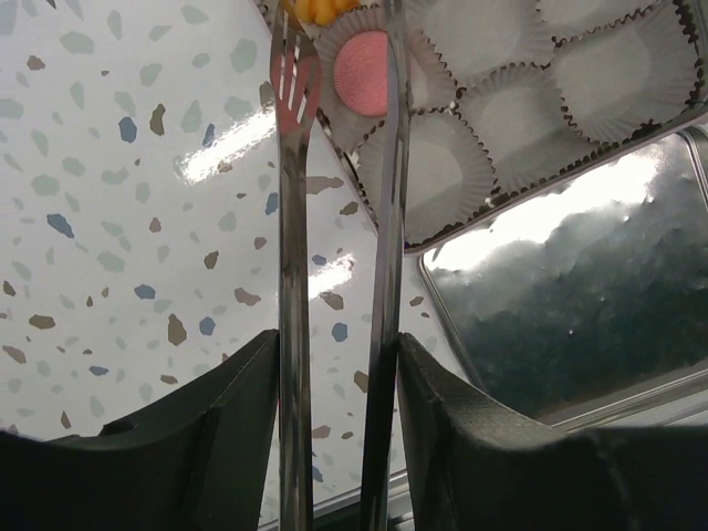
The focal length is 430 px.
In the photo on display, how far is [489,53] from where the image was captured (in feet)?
0.79

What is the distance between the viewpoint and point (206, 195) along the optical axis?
0.29 m

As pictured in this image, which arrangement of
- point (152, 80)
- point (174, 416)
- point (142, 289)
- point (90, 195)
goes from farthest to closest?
1. point (142, 289)
2. point (90, 195)
3. point (152, 80)
4. point (174, 416)

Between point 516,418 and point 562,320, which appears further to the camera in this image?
point 562,320

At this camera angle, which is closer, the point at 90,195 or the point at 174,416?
the point at 174,416

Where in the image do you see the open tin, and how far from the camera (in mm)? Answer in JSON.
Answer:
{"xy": [553, 183], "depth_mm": 227}

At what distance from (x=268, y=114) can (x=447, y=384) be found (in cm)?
22.6

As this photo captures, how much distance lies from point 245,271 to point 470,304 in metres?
0.16

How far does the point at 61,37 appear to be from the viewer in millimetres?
261

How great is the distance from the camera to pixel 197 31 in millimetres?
255

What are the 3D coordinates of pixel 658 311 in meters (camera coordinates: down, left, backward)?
(0.029, -0.203, -0.291)

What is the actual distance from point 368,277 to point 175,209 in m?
0.14

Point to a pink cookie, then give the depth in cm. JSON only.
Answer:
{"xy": [363, 72], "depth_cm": 24.3}

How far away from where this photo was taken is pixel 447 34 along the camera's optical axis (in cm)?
23.9

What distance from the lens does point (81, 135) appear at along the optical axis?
281 mm

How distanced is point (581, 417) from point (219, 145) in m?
0.32

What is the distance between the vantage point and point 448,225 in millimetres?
243

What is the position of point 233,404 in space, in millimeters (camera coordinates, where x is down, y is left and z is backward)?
(28, 26, -88)

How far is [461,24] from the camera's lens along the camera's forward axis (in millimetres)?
237
